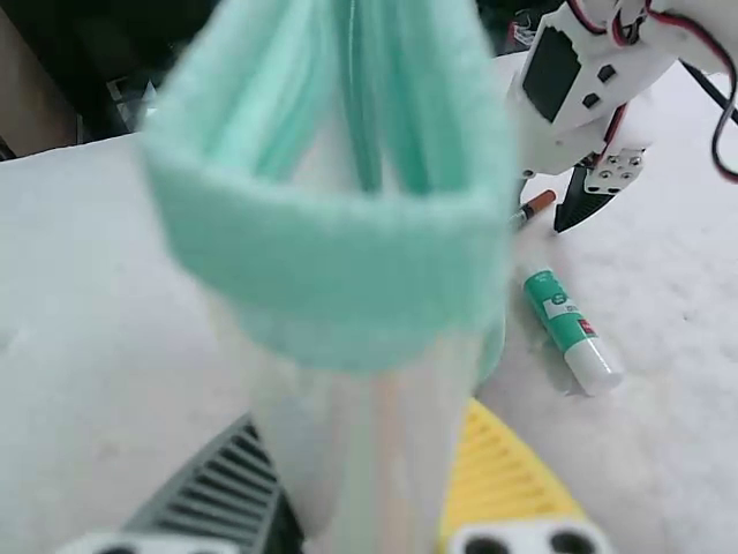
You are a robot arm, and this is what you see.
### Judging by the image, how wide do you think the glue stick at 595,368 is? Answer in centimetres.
1.9cm.

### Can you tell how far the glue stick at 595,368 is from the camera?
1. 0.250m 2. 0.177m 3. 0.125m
1

